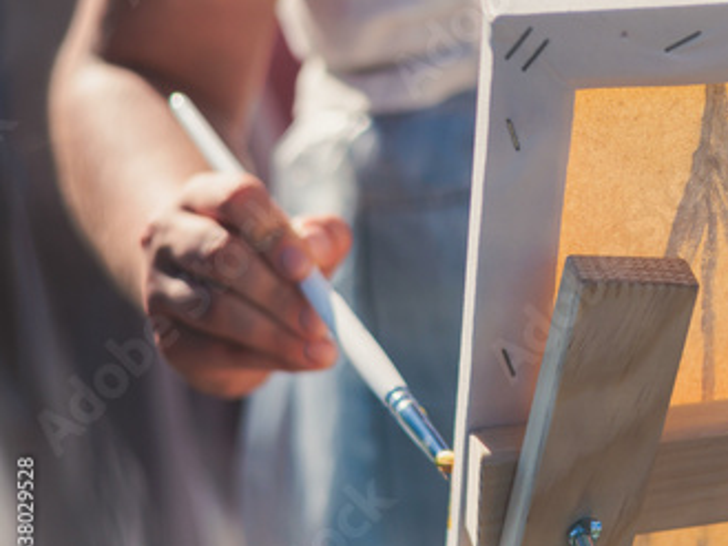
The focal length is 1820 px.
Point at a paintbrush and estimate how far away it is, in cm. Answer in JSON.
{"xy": [333, 310], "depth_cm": 74.7}
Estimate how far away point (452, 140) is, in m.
0.943
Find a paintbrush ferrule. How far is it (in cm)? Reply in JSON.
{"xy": [419, 427], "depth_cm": 67.3}
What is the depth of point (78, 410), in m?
1.058
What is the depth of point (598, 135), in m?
0.613
